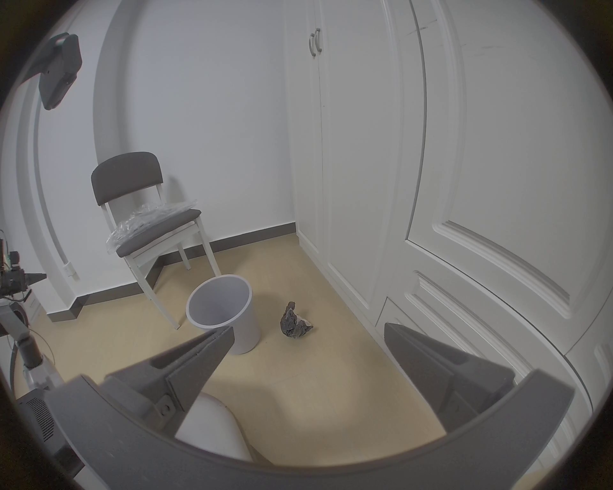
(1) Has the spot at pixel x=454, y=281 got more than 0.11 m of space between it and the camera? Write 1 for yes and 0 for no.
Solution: 1
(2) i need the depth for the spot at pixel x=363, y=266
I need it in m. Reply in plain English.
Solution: Seen from the camera, the spot at pixel x=363, y=266 lies at a depth of 0.523 m.
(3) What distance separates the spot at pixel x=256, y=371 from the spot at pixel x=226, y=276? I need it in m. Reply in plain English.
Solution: The spot at pixel x=256, y=371 and the spot at pixel x=226, y=276 sit about 0.359 m from each other.
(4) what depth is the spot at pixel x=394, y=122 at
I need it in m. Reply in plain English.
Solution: By my estimate, the spot at pixel x=394, y=122 is 0.268 m from the camera.
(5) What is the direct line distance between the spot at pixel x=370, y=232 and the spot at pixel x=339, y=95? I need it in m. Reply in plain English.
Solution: Measured point to point, the spot at pixel x=370, y=232 and the spot at pixel x=339, y=95 are 0.424 m apart.
